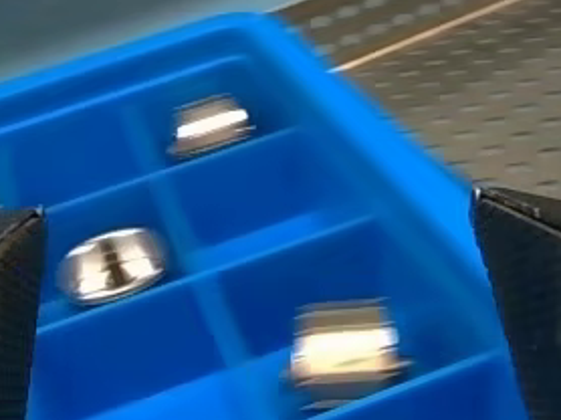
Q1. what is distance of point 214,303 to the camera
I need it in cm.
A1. 21.3

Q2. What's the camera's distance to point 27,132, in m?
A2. 0.273

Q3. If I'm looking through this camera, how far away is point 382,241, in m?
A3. 0.225

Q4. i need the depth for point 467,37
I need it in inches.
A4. 14.9

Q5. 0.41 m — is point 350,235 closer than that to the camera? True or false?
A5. true

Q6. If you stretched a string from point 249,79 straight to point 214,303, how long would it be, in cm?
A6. 11.3

